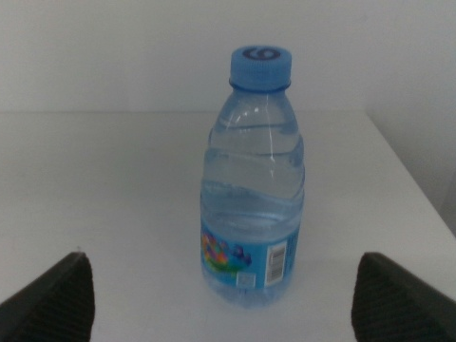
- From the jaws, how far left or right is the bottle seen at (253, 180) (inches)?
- Looks like 0.9 inches right.
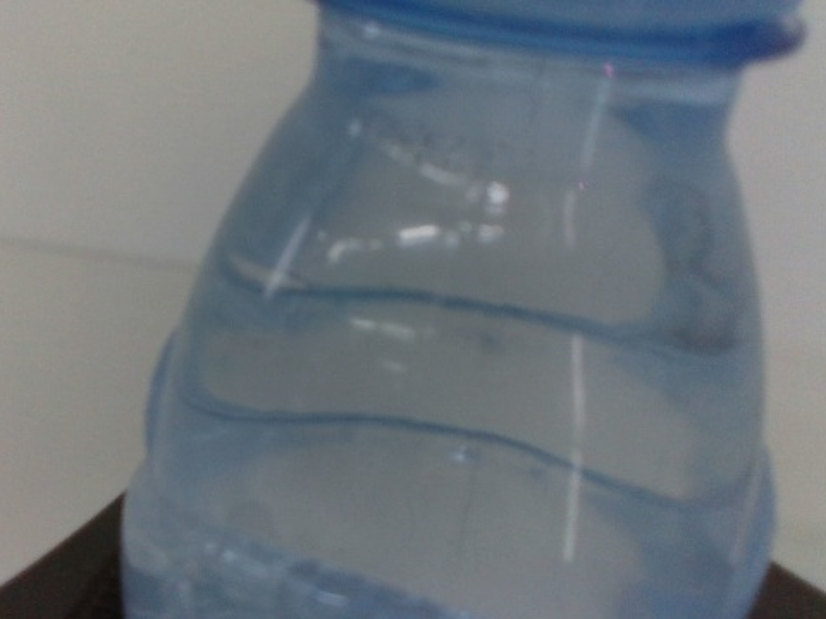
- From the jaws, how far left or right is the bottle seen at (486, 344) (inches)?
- Looks like 2.1 inches right.
